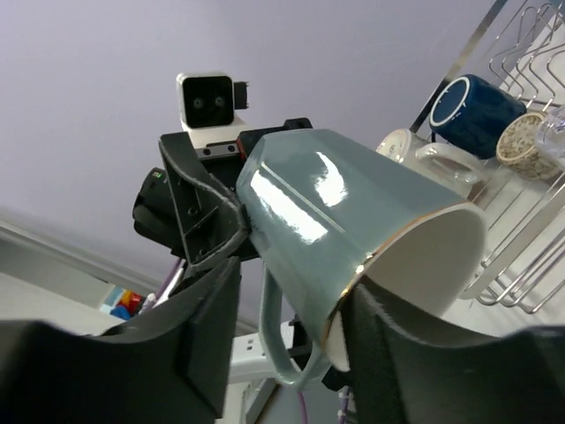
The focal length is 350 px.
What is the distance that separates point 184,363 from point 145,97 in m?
0.62

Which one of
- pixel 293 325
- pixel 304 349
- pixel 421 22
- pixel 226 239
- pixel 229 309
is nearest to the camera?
pixel 229 309

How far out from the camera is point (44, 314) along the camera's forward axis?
263.2 centimetres

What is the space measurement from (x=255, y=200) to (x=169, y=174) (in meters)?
0.11

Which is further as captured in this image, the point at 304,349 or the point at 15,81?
the point at 15,81

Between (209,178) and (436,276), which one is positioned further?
(209,178)

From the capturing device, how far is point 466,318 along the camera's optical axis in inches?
16.39

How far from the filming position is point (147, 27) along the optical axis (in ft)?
1.82

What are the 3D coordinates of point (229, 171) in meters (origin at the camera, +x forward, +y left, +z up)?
(0.280, 0.049, 0.037)

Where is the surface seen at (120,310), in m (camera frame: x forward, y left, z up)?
(2.859, 1.402, -0.771)

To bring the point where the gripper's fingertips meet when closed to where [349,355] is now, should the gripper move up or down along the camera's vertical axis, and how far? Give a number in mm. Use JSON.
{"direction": "down", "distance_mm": 29}

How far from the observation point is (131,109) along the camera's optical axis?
0.61m

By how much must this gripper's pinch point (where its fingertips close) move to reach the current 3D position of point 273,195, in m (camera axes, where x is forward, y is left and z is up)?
(0.002, 0.006, 0.027)

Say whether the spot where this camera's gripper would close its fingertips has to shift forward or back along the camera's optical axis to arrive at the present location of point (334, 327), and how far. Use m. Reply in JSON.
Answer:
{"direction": "back", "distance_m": 0.027}

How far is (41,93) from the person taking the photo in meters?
0.59

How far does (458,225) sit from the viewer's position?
13.8 centimetres

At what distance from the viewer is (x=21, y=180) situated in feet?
2.17

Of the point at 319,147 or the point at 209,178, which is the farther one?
the point at 209,178

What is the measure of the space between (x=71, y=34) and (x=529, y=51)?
72.3 cm

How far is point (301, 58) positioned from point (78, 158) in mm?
450

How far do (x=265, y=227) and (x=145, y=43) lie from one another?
0.55m

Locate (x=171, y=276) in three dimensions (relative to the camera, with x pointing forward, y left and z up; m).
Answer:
(0.407, 0.138, -0.070)

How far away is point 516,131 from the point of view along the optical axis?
0.39m

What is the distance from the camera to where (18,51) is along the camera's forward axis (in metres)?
0.57

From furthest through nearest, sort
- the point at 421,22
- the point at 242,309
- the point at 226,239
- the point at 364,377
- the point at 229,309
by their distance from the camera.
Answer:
the point at 242,309
the point at 421,22
the point at 226,239
the point at 229,309
the point at 364,377

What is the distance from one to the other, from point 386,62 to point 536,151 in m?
0.31

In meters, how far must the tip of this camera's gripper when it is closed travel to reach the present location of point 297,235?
0.02
